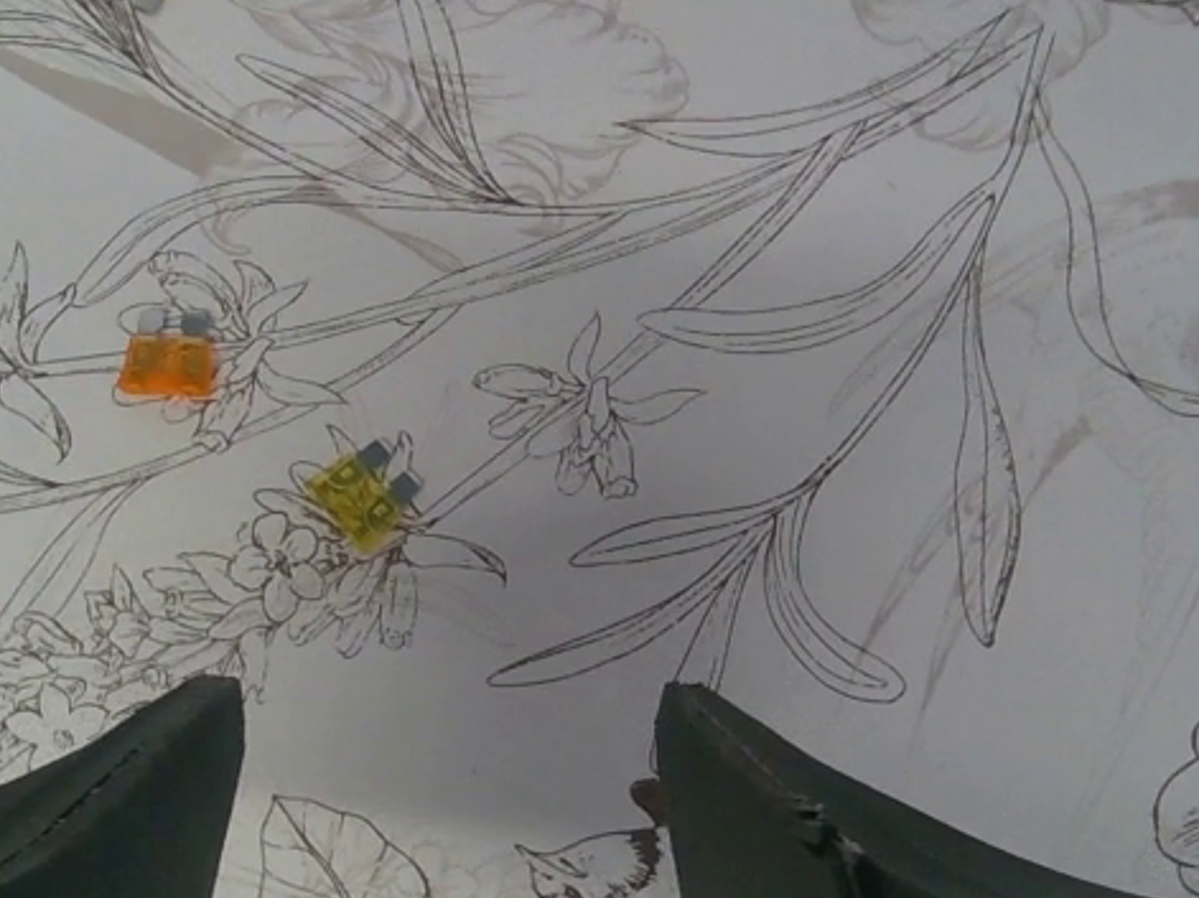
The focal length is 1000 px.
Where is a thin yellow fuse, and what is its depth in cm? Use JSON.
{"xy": [357, 494], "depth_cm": 20.7}
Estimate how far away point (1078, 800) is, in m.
0.193
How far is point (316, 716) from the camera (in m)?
0.203
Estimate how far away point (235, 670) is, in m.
0.205
